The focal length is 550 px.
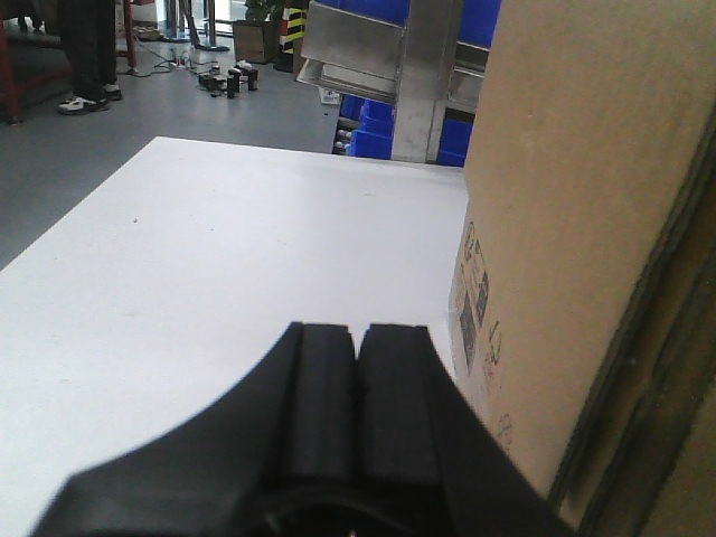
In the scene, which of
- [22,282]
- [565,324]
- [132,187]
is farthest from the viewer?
[132,187]

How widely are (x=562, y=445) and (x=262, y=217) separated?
1.461ft

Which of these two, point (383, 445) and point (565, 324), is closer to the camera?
point (383, 445)

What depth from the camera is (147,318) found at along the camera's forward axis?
1.306 ft

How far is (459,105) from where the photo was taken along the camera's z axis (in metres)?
0.747

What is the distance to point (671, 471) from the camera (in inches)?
4.56

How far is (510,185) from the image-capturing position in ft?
0.785

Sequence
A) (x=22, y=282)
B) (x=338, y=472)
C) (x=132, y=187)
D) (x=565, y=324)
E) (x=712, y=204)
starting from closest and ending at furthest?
1. (x=338, y=472)
2. (x=712, y=204)
3. (x=565, y=324)
4. (x=22, y=282)
5. (x=132, y=187)

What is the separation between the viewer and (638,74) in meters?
0.133

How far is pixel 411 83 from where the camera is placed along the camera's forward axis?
71.8 cm

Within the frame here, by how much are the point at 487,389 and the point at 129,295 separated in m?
0.286

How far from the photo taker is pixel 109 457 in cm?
28.6

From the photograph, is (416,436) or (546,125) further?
(546,125)

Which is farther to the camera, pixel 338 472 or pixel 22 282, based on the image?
pixel 22 282

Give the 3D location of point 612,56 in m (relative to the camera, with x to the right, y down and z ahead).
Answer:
(0.072, -0.050, 0.149)

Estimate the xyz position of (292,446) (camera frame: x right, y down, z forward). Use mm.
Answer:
(-7, 28, 77)

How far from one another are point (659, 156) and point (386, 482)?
9.1cm

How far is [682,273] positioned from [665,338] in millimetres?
15

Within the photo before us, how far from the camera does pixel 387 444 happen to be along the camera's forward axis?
7.8 cm

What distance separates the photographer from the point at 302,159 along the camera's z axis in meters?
0.721

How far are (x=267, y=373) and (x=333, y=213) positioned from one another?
0.504 metres

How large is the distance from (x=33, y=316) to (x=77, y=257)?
0.081 metres

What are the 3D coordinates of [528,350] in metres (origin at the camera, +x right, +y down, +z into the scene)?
(0.063, 0.037, 0.191)
